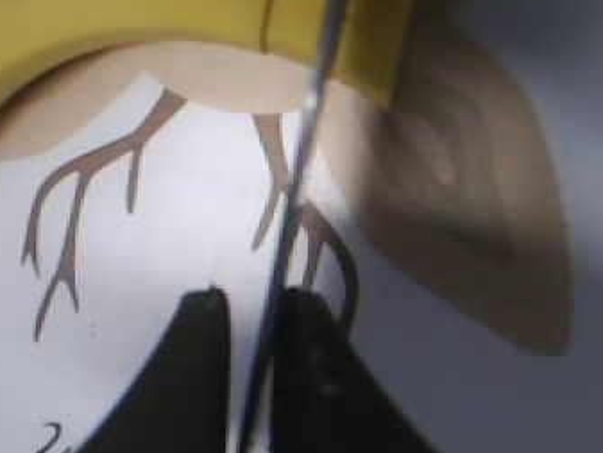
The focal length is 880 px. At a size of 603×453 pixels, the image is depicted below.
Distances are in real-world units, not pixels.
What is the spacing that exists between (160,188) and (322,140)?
3.4 centimetres

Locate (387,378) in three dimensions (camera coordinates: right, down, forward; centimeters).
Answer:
(1.6, 2.8, 16.7)

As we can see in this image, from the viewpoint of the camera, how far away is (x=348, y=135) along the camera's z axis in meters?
0.164

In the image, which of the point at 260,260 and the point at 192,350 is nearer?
the point at 192,350

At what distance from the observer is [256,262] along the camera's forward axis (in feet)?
0.558

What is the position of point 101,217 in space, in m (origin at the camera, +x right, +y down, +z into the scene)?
(-0.040, -0.002, 0.176)

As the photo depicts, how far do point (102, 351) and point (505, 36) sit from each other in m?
0.099

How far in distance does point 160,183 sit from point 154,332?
1.15 inches

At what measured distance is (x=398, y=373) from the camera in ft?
0.547

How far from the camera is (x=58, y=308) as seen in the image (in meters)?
0.179

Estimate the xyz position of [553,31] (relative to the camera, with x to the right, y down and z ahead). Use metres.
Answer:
(0.044, -0.035, 0.157)

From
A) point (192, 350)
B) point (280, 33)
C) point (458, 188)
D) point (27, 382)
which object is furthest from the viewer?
point (27, 382)

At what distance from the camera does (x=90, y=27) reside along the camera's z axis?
0.480ft

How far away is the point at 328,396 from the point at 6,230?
11.0 centimetres

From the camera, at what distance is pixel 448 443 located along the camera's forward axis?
166mm

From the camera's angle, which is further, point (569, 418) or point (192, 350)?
point (569, 418)

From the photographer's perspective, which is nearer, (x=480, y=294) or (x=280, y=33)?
(x=280, y=33)

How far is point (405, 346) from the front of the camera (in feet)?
0.545

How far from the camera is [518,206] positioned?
160 millimetres

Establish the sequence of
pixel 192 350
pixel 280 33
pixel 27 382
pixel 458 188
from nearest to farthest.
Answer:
pixel 192 350
pixel 280 33
pixel 458 188
pixel 27 382

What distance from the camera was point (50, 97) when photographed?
17.6cm

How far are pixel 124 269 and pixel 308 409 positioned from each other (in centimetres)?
9.3

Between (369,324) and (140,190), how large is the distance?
0.169 feet
